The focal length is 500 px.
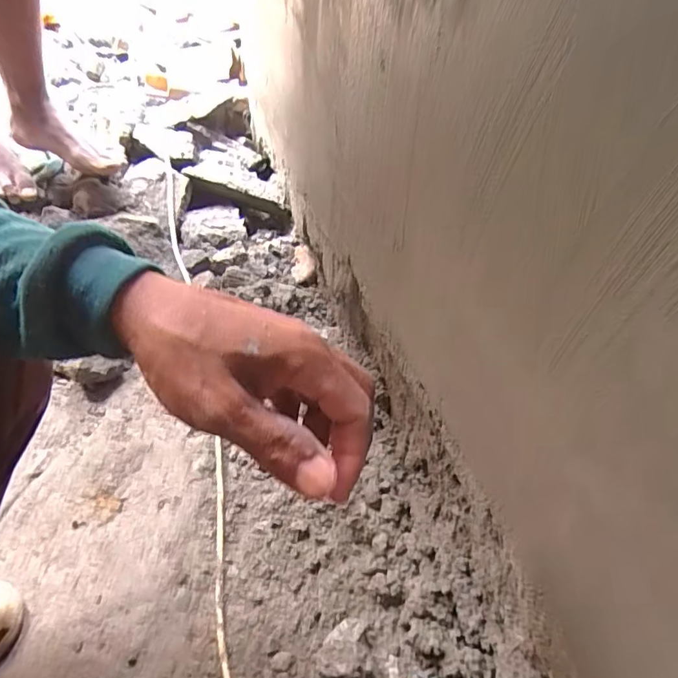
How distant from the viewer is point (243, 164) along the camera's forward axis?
103.3 centimetres

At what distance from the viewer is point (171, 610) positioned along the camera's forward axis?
0.492m

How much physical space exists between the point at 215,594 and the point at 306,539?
10.6 centimetres

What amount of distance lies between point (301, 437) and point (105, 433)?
1.673 feet

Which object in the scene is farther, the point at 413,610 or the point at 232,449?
the point at 232,449

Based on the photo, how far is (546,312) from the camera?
33.64 inches

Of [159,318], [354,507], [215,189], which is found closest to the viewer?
[159,318]

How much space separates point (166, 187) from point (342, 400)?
32.72 inches

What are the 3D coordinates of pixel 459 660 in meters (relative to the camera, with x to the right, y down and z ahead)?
(0.109, 0.291, 0.461)

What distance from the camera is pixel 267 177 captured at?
3.607 feet

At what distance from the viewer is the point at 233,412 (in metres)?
0.232

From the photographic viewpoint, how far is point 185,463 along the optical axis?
0.618 metres

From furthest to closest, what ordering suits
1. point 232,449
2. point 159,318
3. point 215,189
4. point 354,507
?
point 215,189 → point 232,449 → point 354,507 → point 159,318

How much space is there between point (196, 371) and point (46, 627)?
425mm

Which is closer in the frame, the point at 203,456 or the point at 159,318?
the point at 159,318

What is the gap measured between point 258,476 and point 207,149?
0.704 m

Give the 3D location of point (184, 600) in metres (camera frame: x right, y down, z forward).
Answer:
(-0.153, 0.259, 0.501)

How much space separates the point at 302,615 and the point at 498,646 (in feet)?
0.606

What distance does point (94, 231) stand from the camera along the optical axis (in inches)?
10.13

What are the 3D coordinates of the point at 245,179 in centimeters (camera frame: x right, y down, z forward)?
(-19.1, -32.6, 101.4)

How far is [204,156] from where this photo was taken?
100.5 centimetres

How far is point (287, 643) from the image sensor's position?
1.593 feet

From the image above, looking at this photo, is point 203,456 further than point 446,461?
Yes
